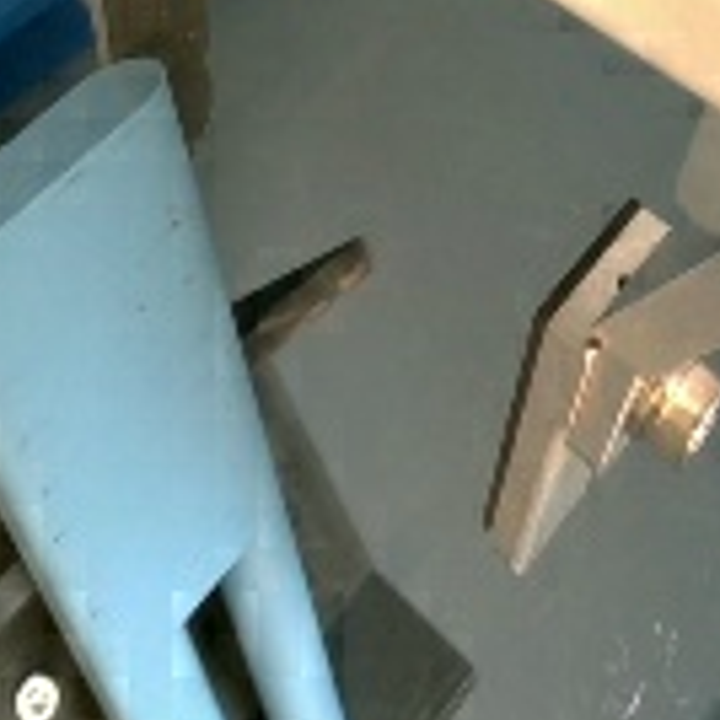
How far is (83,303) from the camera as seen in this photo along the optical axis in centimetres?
13.5

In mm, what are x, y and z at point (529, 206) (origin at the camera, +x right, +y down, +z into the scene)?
(61, -41, 317)

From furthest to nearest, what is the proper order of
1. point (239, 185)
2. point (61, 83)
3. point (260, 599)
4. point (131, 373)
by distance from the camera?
1. point (239, 185)
2. point (61, 83)
3. point (260, 599)
4. point (131, 373)

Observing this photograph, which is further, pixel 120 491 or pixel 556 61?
pixel 556 61

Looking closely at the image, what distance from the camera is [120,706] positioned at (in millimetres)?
163

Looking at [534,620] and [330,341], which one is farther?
[534,620]

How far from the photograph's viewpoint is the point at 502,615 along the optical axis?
29.7 cm

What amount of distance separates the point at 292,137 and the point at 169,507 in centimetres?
13.4

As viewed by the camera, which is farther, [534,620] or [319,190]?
[534,620]

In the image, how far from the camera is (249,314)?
0.211 meters

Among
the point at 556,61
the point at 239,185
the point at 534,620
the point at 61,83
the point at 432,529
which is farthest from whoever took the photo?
the point at 556,61

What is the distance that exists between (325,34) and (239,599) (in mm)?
151

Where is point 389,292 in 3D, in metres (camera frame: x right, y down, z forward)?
(0.009, -0.016, 0.283)

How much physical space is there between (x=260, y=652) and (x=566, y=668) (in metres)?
0.155

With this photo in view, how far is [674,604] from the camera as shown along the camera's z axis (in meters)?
0.342

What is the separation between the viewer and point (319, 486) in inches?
10.07

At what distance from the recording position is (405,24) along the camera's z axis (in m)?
0.295

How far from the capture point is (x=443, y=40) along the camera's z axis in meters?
0.303

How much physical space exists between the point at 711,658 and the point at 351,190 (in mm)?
212

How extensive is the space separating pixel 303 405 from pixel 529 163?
0.382ft

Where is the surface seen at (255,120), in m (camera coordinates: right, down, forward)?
(-0.033, -0.055, 0.262)

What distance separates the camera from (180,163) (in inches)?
5.65

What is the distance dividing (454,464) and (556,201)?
8.8 cm
